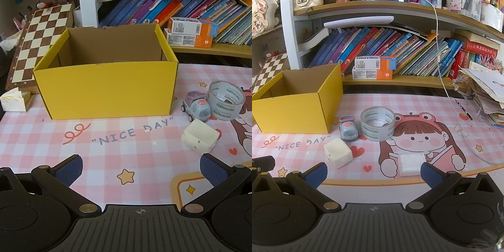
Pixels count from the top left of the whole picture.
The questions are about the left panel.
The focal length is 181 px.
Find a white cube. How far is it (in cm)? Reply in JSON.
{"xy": [200, 135], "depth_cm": 27.9}
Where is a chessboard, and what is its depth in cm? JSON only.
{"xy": [41, 42], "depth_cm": 38.8}
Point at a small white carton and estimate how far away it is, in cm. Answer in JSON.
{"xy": [13, 100], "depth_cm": 33.3}
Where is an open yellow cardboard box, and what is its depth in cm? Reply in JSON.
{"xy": [105, 87], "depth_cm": 29.1}
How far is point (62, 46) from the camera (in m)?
0.376
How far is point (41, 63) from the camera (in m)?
0.276
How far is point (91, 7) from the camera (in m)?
0.378
